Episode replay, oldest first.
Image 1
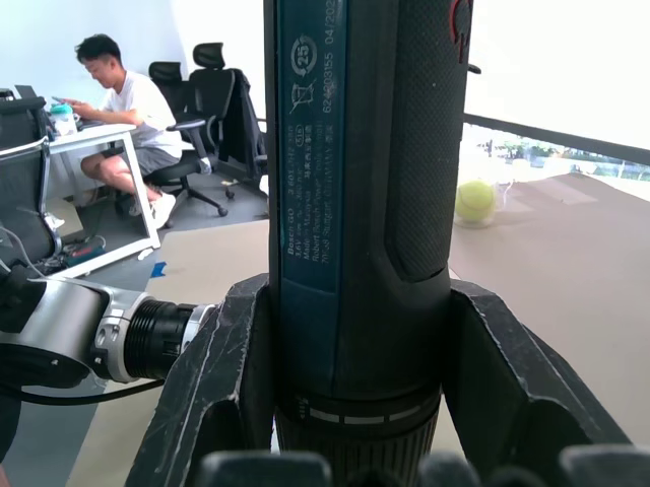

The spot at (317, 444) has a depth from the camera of 0.079 meters.
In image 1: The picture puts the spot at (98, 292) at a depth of 0.298 meters.
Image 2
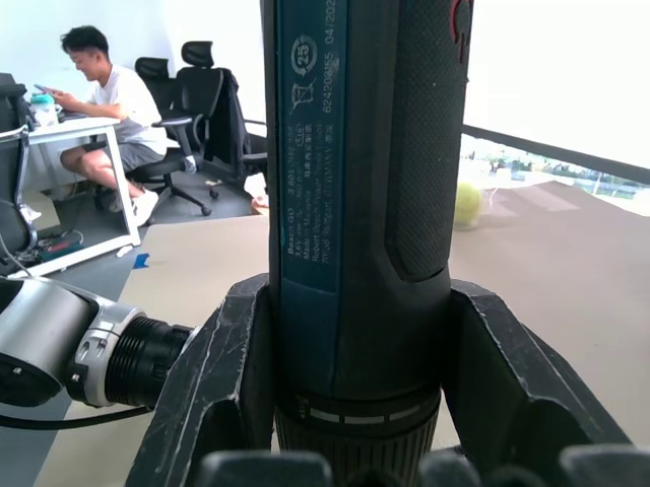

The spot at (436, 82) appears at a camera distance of 0.062 meters.
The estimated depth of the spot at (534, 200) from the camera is 0.724 meters.
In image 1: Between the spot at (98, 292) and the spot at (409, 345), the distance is 0.292 meters.
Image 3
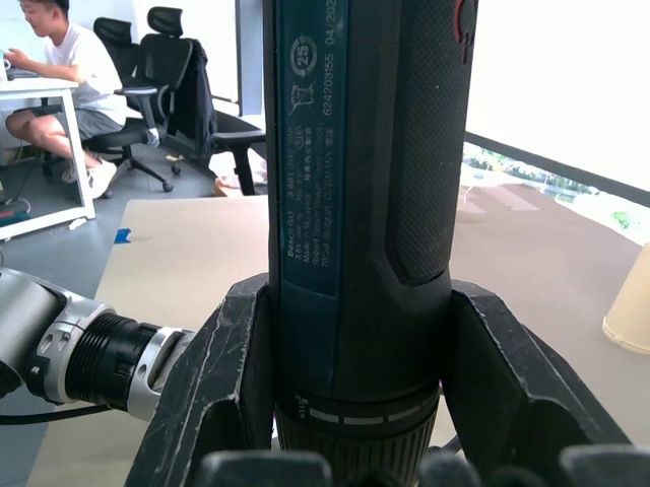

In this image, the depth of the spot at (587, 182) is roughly 0.855 meters.
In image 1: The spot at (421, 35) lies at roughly 0.060 meters from the camera.
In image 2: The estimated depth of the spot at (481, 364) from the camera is 0.068 meters.
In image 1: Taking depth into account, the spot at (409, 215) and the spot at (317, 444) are 0.050 meters apart.
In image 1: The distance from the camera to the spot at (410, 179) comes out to 0.065 meters.
